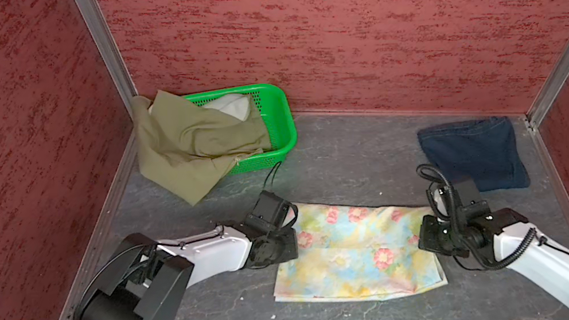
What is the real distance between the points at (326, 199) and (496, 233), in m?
0.503
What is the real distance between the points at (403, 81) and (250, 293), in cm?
69.8
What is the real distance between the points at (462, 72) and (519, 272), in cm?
69.8
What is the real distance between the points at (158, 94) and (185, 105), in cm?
7.5
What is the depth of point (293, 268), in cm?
93.0
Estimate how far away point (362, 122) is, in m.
1.228
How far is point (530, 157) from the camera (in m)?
1.157
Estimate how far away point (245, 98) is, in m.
1.142
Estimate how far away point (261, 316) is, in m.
0.865
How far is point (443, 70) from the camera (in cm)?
114.6
